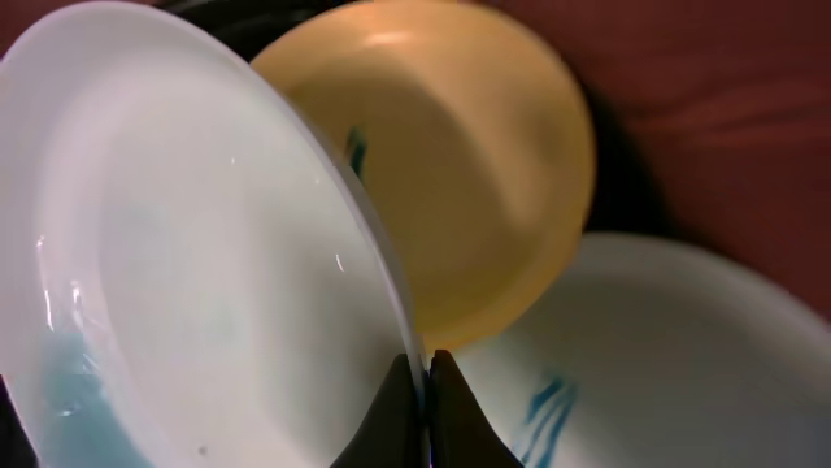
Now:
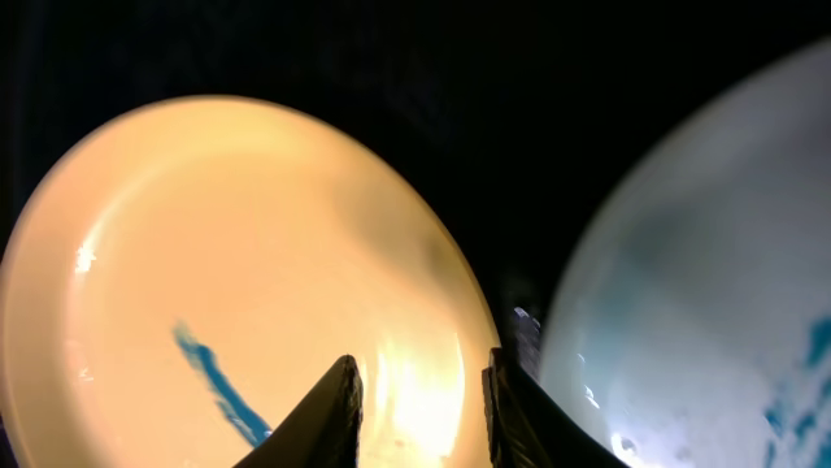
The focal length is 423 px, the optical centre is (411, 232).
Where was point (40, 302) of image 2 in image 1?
out of view
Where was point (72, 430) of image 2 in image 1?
out of view
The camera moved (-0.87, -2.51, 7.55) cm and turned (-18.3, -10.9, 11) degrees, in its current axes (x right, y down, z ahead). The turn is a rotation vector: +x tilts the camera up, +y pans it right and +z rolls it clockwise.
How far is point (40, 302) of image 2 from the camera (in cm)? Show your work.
In image 1: out of view, so can't triangulate
Estimated depth ≈ 16.3 cm
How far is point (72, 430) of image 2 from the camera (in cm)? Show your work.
In image 1: out of view, so can't triangulate
Estimated depth ≈ 16.7 cm
